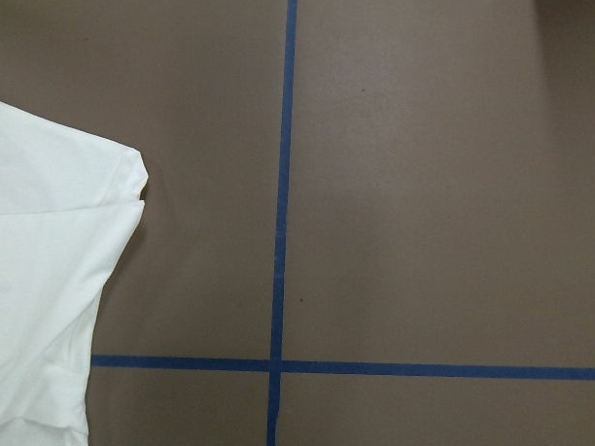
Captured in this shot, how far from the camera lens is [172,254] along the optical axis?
0.42m

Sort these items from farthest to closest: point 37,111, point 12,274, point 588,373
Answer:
point 37,111 > point 12,274 > point 588,373

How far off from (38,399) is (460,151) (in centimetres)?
43.4

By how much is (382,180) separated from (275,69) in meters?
0.16

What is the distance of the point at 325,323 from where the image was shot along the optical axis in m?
0.40

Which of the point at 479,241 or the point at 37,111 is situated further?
the point at 37,111

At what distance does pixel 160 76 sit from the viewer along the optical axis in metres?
0.46

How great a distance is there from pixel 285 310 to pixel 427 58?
287mm

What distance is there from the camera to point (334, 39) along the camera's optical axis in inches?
18.16

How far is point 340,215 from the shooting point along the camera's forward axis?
42.0 cm

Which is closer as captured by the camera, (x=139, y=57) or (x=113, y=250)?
(x=113, y=250)

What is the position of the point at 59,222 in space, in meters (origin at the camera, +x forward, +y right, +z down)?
(0.425, -0.223, -0.001)

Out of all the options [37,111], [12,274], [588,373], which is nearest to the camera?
[588,373]

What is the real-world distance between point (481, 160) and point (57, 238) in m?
0.41

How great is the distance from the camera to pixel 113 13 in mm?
479

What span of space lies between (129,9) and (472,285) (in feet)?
1.47

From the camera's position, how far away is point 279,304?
1.325ft

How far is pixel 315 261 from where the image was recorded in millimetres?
411

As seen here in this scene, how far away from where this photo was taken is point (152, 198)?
43.2 cm

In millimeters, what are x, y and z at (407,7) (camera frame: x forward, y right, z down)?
(466, 115, -226)

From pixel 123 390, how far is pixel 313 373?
0.17m

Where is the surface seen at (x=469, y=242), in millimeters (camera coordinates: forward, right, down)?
(409, 157, 18)

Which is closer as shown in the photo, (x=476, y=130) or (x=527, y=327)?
(x=527, y=327)
